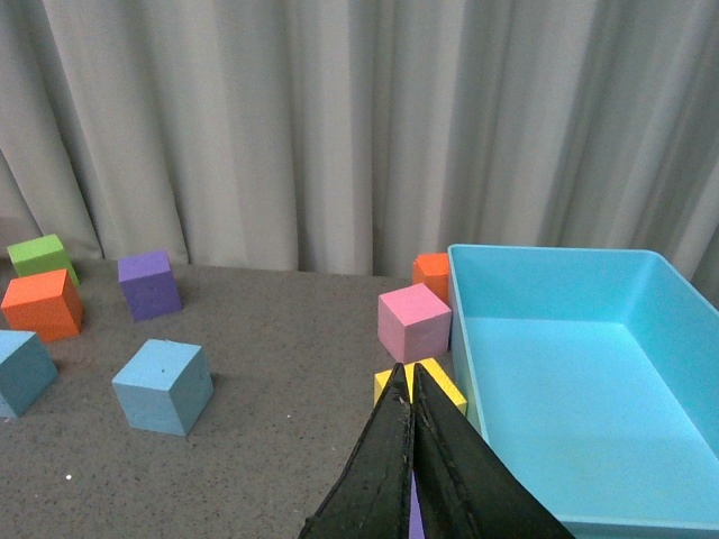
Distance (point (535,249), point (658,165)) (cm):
23.5
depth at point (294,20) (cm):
52.4
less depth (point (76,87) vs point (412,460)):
point (412,460)
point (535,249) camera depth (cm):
51.6
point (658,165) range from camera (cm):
58.6
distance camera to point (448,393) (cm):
37.3
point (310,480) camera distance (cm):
37.8
